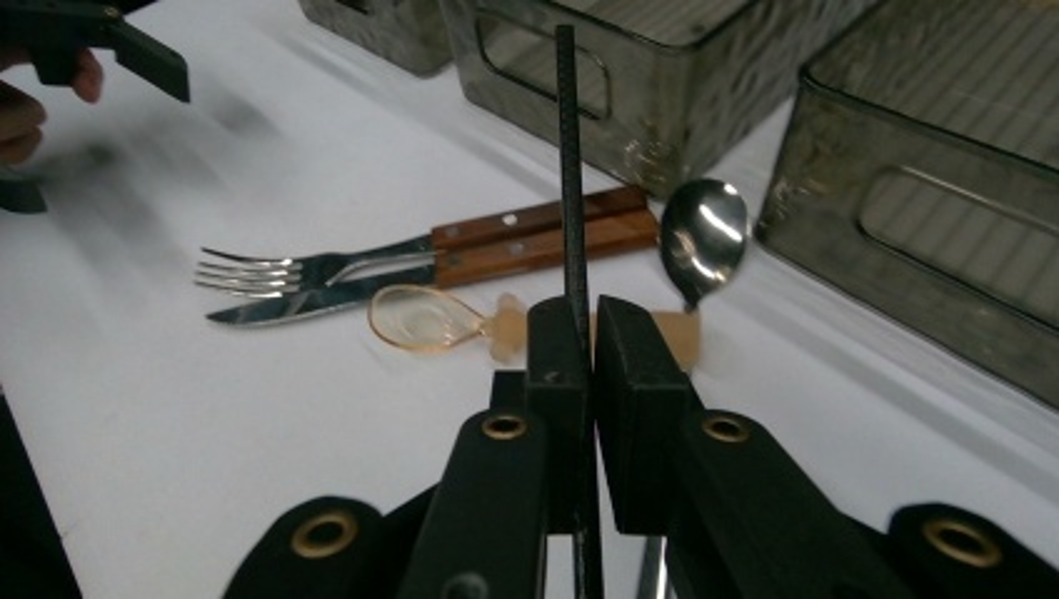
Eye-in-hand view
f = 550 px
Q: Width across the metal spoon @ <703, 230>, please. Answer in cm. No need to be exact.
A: 3 cm
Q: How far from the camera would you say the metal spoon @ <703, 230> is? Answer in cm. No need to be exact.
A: 22 cm
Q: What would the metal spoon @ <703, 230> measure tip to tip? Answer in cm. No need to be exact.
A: 5 cm
